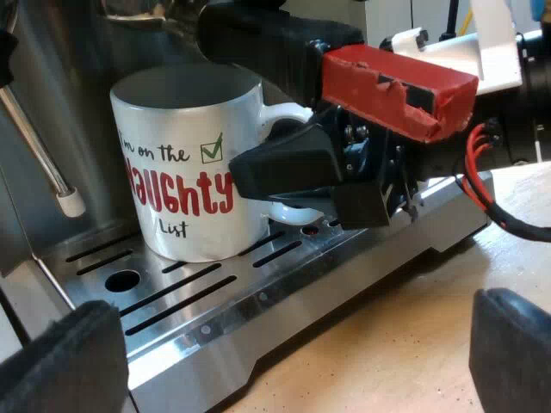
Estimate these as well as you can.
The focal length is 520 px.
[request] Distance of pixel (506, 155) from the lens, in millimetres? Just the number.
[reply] 236
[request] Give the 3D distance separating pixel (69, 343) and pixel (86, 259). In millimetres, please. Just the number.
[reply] 231
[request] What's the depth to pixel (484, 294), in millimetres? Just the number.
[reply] 111
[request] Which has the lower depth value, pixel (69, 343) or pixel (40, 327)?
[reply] pixel (69, 343)
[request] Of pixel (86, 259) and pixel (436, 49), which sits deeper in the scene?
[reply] pixel (86, 259)
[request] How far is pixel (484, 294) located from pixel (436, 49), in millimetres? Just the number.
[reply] 151
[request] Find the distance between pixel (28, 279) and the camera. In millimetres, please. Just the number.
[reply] 306
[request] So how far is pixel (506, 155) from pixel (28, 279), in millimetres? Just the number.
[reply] 265
